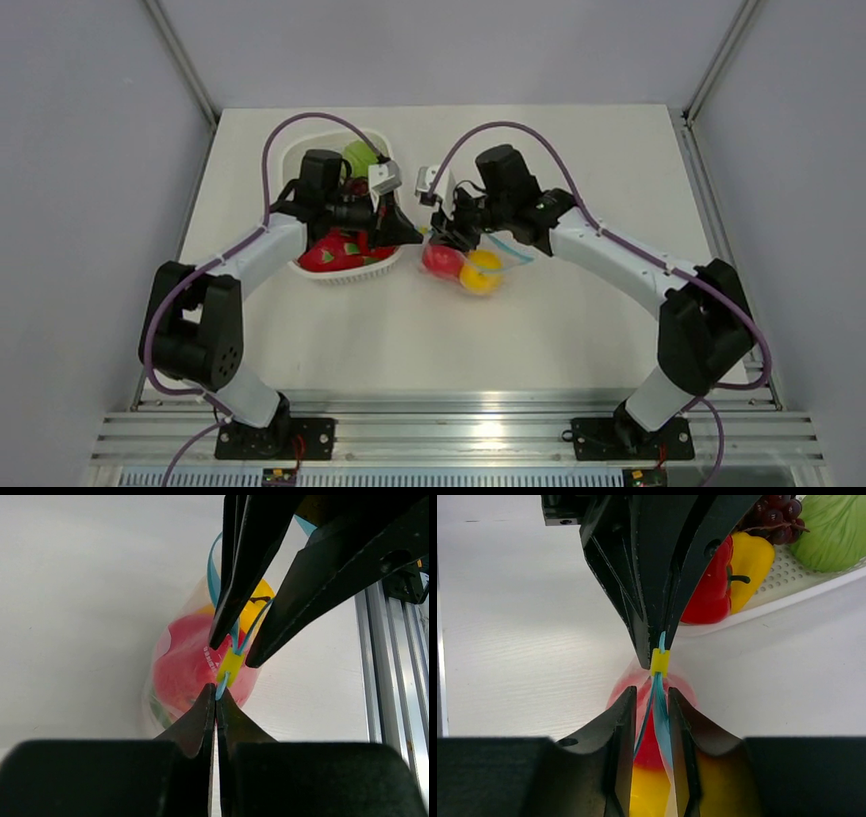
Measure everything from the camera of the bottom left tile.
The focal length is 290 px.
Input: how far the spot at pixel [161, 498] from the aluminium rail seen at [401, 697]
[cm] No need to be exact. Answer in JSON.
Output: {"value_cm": 43}
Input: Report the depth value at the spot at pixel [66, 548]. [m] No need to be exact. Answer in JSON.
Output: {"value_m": 0.34}
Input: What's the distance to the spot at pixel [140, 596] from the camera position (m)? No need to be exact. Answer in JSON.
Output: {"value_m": 0.34}
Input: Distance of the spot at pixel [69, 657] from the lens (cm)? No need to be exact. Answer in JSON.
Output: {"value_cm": 29}
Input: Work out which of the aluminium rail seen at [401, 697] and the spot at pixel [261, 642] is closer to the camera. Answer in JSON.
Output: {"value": "spot at pixel [261, 642]"}
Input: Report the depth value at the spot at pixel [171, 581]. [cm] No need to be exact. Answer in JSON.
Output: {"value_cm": 36}
